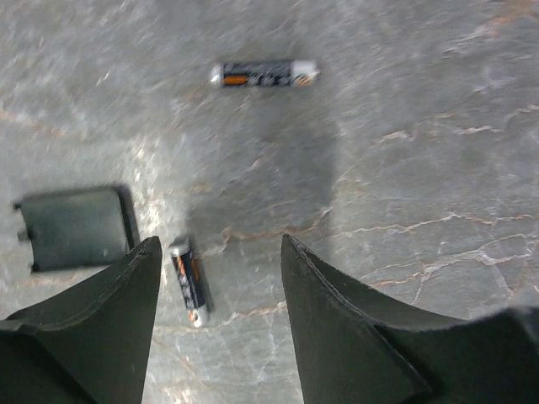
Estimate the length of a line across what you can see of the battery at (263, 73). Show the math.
Physical size ≈ 4.5 cm
Edges: (210, 75), (318, 72)
Size in pixels = √((318 − 210)² + (75 − 72)²) = 108 px
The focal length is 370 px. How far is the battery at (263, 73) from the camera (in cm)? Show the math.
Depth = focal length × physical size ÷ size in pixels = 370 × 4.5 ÷ 108 = 15.4 cm
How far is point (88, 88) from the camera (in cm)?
16.6
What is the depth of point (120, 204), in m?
0.176
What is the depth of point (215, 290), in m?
0.181
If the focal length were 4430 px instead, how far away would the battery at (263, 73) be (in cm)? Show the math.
Depth = focal length × physical size ÷ size in pixels = 4430 × 4.5 ÷ 108 = 184.6 cm
